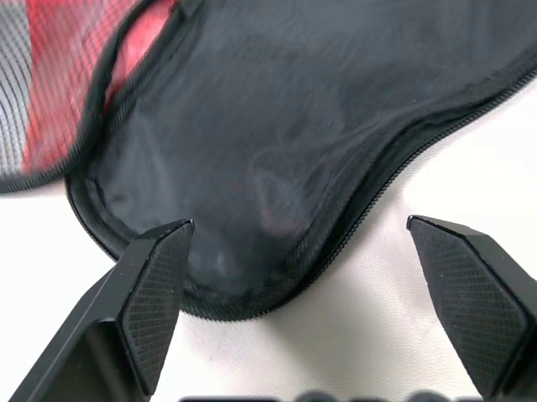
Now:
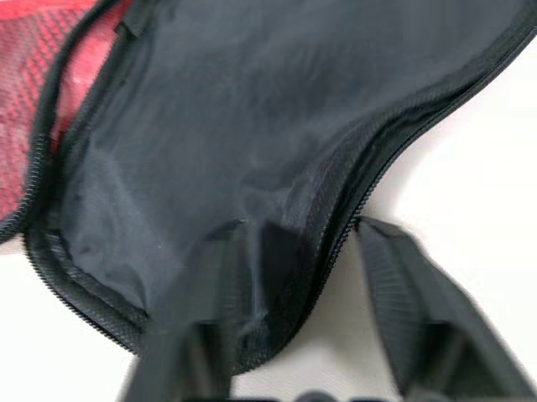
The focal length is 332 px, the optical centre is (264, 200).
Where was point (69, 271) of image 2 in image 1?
[101, 214]
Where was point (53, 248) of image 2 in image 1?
[90, 193]
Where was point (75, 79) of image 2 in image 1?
[131, 49]
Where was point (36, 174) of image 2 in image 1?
[86, 126]
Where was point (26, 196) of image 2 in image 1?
[75, 145]
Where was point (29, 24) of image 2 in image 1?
[96, 0]
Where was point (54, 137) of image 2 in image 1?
[106, 97]
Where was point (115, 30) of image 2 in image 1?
[171, 9]
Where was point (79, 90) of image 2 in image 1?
[132, 60]
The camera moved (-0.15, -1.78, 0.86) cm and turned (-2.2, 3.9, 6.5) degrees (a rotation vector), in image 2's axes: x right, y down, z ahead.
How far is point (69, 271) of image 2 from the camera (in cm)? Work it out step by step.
Same point in image 1: (101, 214)
Lens distortion: small
Without the rotation = (101, 214) rotated by (2.2, -3.9, -6.5) degrees = (74, 222)
Shift in y = 222 - 271 = -49 px
Pixels from centre = 222 - 200 = 22 px
Depth = (focal length × move down - pixels from centre × move ahead) / shift = (332 × (-1.78) - 22 × 0.86) / (-49) = (-590.96 - 18.92) / (-49) = -609.88 / (-49) = 12.4 cm
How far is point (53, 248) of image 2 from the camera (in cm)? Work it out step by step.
Same point in image 1: (90, 193)
Lens distortion: small
Without the rotation = (90, 193) rotated by (2.2, -3.9, -6.5) degrees = (60, 202)
Shift in y = 202 - 248 = -46 px
Pixels from centre = 202 - 200 = 2 px
Depth = (focal length × move down - pixels from centre × move ahead) / shift = (332 × (-1.78) - 2 × 0.86) / (-46) = (-590.96 - 1.72) / (-46) = -592.68 / (-46) = 12.9 cm
